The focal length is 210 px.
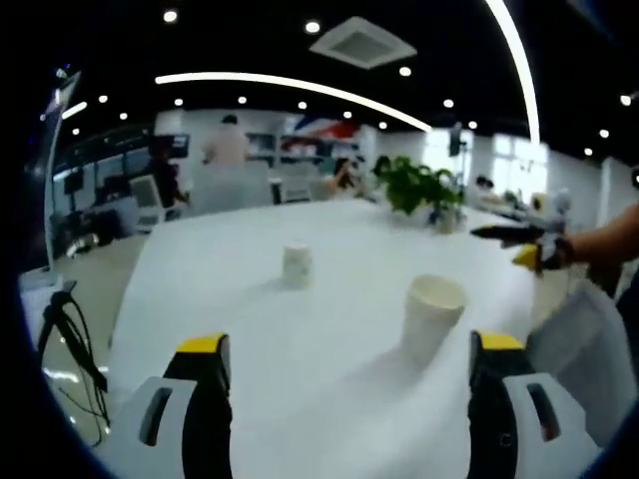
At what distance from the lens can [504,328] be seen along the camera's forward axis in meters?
0.287

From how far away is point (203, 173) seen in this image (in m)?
0.876

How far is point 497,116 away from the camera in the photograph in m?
3.116

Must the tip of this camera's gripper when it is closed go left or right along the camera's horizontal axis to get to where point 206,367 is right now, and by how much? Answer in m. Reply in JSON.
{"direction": "left", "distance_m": 0.055}

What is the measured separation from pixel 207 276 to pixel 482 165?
5.923 m

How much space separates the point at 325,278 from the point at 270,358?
0.232 metres

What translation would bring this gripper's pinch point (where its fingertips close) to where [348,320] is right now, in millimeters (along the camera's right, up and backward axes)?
(16, -71, -203)

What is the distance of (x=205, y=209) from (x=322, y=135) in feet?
17.213

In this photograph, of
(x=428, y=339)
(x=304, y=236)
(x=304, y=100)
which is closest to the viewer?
(x=428, y=339)

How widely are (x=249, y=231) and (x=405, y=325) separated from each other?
0.643 meters

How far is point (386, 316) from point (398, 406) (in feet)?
0.558

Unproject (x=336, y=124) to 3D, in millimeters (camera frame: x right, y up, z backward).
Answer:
(-111, 3484, -5429)

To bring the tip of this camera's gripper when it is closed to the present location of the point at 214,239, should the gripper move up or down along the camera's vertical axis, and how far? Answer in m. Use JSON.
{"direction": "up", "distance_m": 0.071}

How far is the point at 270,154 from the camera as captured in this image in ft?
15.368

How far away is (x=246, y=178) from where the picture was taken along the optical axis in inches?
40.90

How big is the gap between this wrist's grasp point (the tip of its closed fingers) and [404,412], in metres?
0.160

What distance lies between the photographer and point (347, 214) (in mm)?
1047

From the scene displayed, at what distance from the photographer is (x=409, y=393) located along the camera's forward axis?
198 mm

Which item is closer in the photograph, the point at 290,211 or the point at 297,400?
the point at 297,400

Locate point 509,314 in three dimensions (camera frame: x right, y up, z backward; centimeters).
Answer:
(35.3, -14.6, -32.2)

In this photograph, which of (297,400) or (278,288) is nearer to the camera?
(297,400)

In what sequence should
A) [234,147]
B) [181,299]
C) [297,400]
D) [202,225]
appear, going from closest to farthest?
[297,400], [181,299], [202,225], [234,147]

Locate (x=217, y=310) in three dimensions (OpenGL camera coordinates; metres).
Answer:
(-0.213, -0.113, -0.310)

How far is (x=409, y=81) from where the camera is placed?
10.245ft

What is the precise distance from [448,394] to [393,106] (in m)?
5.808

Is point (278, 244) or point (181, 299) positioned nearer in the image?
point (181, 299)

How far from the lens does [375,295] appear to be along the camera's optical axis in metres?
0.399
